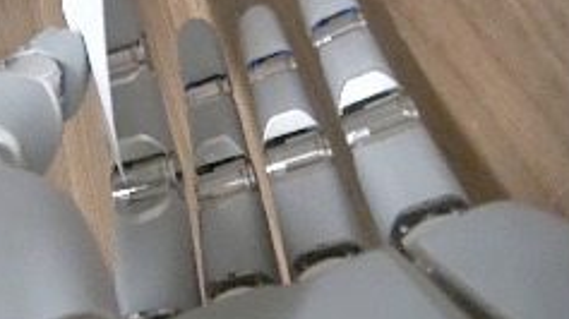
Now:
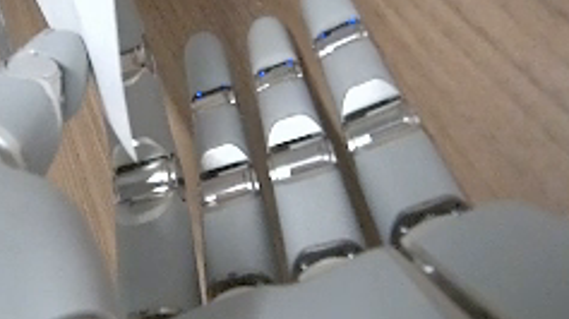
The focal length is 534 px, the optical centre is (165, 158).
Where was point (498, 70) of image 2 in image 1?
out of view
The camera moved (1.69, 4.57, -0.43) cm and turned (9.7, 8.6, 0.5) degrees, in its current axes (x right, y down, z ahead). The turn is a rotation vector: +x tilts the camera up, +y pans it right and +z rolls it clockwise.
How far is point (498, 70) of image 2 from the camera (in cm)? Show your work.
Same point in image 1: out of view, so can't triangulate
Depth by eye ≈ 13.6 cm
